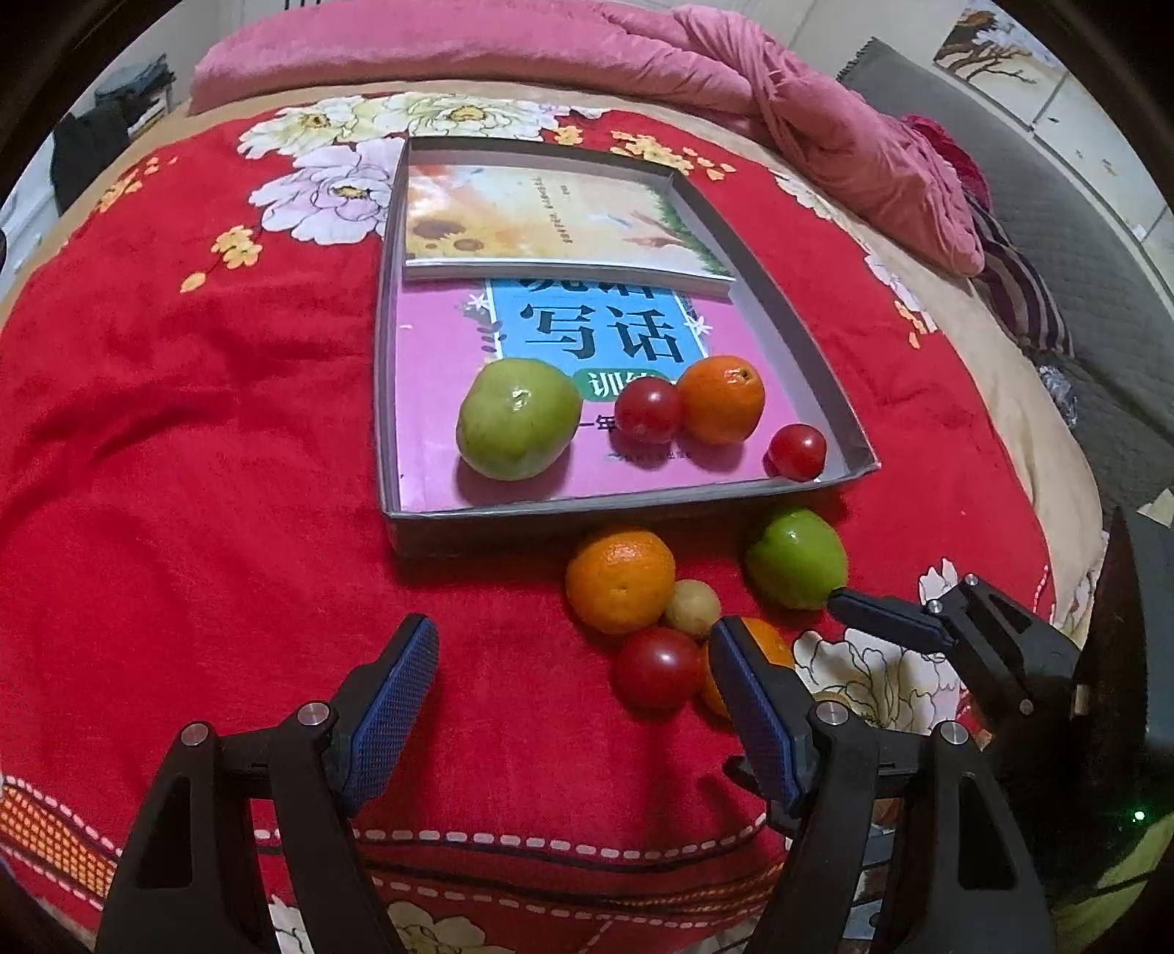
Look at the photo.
Jaw opening for the green pear-like fruit located at (519, 415)?
(a) 8 centimetres
(b) 17 centimetres
(c) 4 centimetres
(d) 37 centimetres
c
The green pear-like fruit located at (519, 415) from the smaller tomato located at (650, 409), distance?
(a) 4 centimetres
(b) 6 centimetres
b
Quick one: is the smaller tomato located at (650, 409) under 1.8 centimetres wide?
(a) No
(b) Yes
a
Camera distance of the green pear-like fruit located at (519, 415)?
(a) 24 centimetres
(b) 14 centimetres
b
